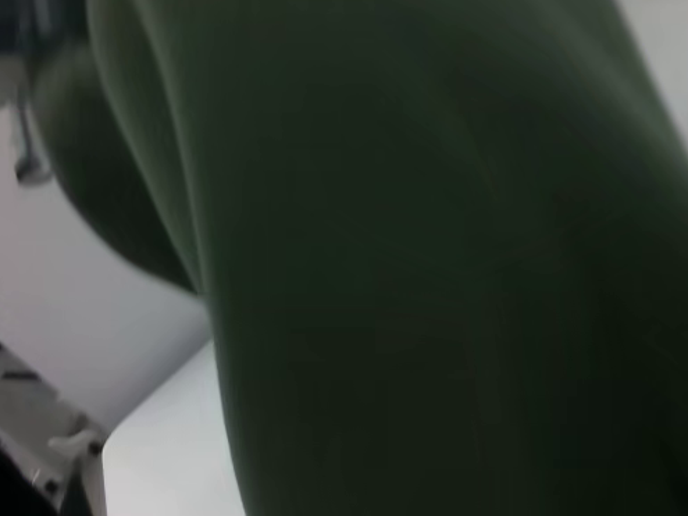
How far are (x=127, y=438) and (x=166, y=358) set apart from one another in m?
0.098

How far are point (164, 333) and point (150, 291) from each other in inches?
1.68

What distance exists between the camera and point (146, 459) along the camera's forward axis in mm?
673

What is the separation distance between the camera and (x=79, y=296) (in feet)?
2.572

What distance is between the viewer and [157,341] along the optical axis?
809 millimetres

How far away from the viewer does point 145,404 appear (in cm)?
76.9

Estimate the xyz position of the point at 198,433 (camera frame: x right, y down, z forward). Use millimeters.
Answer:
(-111, 133, 645)

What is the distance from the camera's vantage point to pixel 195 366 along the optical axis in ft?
2.490

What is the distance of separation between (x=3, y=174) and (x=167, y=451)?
284 mm

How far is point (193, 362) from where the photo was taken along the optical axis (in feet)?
2.527

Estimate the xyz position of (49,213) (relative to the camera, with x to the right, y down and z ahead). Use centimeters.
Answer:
(-25.9, -3.9, 76.1)

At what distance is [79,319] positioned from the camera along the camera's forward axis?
78.7 centimetres

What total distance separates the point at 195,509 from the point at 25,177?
1.162 ft

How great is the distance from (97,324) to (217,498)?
0.995 feet

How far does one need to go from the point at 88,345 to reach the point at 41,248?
0.323 feet

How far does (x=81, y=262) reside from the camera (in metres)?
0.779

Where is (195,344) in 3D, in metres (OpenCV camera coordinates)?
(-0.142, 0.083, 0.812)

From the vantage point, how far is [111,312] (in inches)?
31.23
